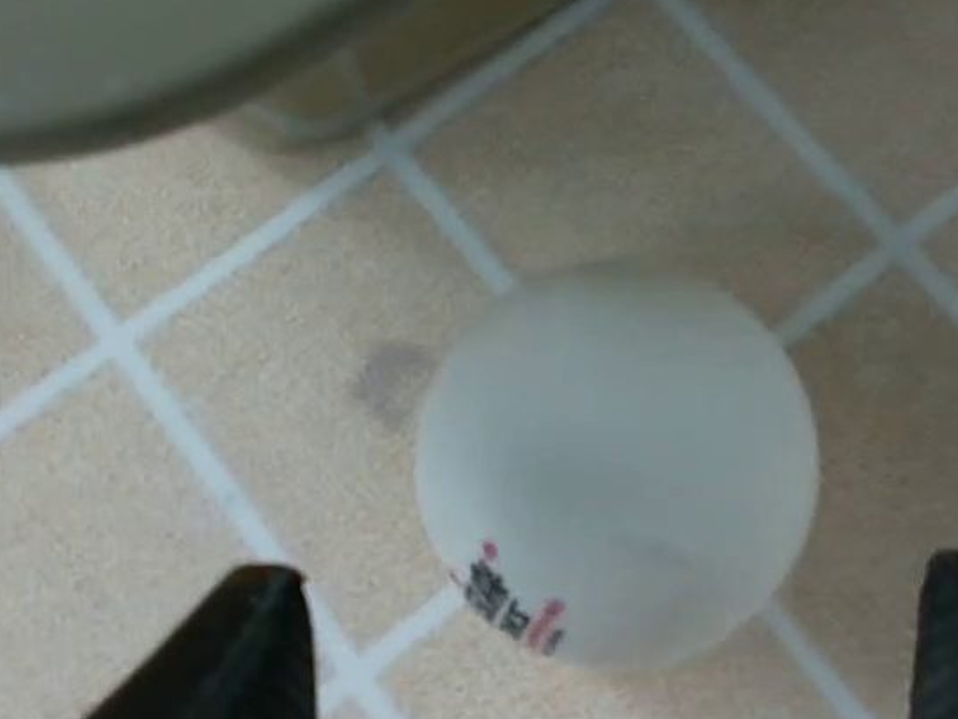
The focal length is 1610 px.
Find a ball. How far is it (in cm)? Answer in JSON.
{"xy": [618, 435], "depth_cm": 14.4}
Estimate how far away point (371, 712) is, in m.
0.17
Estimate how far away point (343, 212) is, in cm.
19.1
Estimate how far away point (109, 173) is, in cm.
19.3
